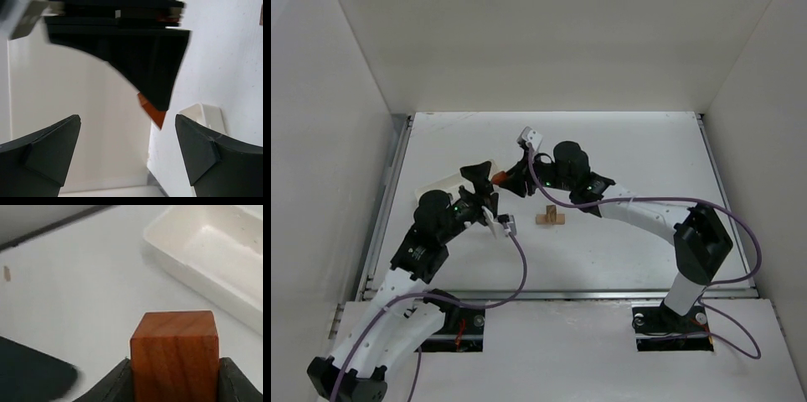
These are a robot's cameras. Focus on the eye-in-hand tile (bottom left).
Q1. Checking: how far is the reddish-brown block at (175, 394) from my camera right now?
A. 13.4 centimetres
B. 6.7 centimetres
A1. A

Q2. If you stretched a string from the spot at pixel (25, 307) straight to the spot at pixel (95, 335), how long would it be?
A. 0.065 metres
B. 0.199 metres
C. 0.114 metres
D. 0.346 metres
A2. C

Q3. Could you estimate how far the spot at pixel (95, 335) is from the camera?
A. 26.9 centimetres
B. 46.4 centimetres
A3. B

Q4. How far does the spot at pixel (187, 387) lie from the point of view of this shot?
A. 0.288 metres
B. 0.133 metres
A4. B

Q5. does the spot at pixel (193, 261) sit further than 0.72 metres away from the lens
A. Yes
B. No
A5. B

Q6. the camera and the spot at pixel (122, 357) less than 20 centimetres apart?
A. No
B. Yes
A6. A

